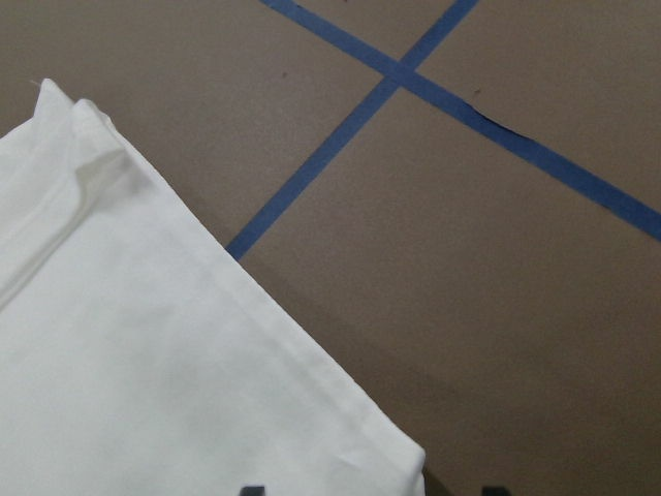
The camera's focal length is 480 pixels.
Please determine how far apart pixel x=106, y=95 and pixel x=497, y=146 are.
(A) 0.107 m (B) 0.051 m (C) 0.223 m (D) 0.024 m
C

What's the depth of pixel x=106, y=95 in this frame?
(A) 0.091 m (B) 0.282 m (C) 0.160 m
B

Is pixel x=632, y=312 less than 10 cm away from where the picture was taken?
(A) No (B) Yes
A

